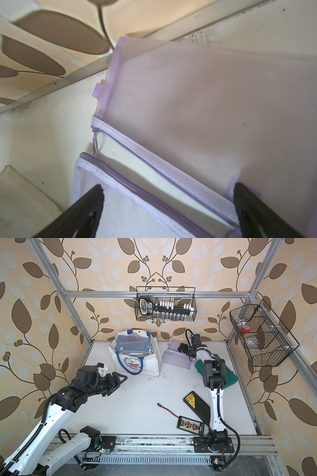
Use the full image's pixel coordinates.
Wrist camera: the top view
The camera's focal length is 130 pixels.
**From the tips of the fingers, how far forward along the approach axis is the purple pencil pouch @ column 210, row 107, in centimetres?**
4.4 cm

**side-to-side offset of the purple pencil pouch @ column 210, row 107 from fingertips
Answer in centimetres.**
3.7 cm to the right

